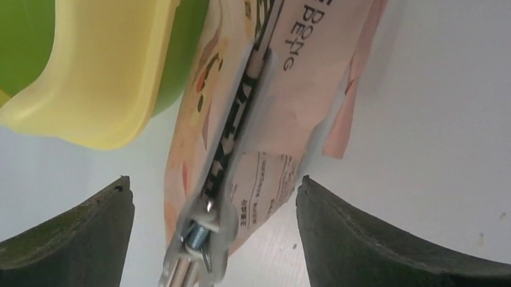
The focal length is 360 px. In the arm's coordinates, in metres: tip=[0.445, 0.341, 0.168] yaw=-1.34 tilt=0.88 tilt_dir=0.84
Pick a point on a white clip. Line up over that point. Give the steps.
White clip: pixel (229, 150)
Spot straight below the gripper: (215, 183)
Gap right in the image ≈ 0.012 m
Gap up in the image ≈ 0.017 m
Image right, in the arm's axes = (cos(yaw), sin(yaw)) = (cos(-1.34), sin(-1.34)) = (0.229, -0.973)
Image up, in the arm's axes = (-sin(yaw), cos(yaw)) = (0.973, 0.229)
Move = gap right · image right + gap up · image up = 0.012 · (0.229, -0.973) + 0.017 · (0.973, 0.229) = (0.019, -0.008) m
New position = tip + move = (0.445, 0.341) + (0.019, -0.008) = (0.464, 0.333) m
Length of the move = √(0.019² + (-0.008)²) = 0.021 m
Lined up before the move (within 0.02 m)? 0.021 ≥ 0.02, so no
